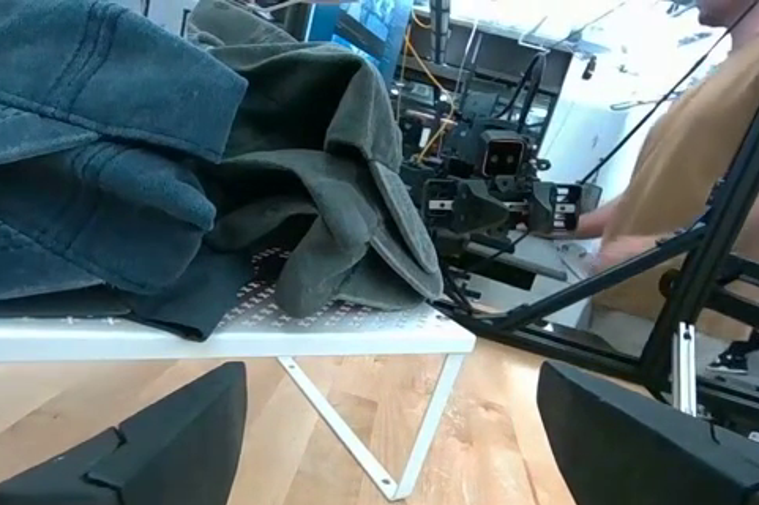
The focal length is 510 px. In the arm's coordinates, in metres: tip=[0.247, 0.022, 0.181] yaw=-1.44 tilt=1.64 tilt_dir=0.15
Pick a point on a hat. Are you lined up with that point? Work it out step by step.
Hat: pixel (89, 215)
Spot straight below the gripper: below the image
Gap right in the image ≈ -0.111 m
Gap up in the image ≈ 0.095 m
Image right, in the arm's axes = (cos(yaw), sin(yaw)) = (cos(-1.44), sin(-1.44)) = (0.130, -0.991)
Image up, in the arm's axes = (-sin(yaw), cos(yaw)) = (0.991, 0.130)
Move = gap right × image right + gap up × image up = -0.111 × (0.130, -0.991) + 0.095 × (0.991, 0.130) = (0.080, 0.122) m
Target = tip + move = (0.247, 0.022) + (0.080, 0.122) = (0.327, 0.144) m
Length of the move = √(0.080² + 0.122²) = 0.146 m
Lined up (within 0.02 m)? 0.146 ≥ 0.02, so no
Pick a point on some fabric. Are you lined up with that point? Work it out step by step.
Fabric: pixel (313, 155)
Spot straight below the gripper: below the image
Gap right in the image ≈ -0.036 m
Gap up in the image ≈ 0.151 m
Image right, in the arm's axes = (cos(yaw), sin(yaw)) = (cos(-1.44), sin(-1.44)) = (0.130, -0.991)
Image up, in the arm's axes = (-sin(yaw), cos(yaw)) = (0.991, 0.130)
Move = gap right × image right + gap up × image up = -0.036 × (0.130, -0.991) + 0.151 × (0.991, 0.130) = (0.145, 0.055) m
Target = tip + move = (0.247, 0.022) + (0.145, 0.055) = (0.392, 0.077) m
Length of the move = √(0.145² + 0.055²) = 0.155 m
Lined up (within 0.02 m)? 0.155 ≥ 0.02, so no
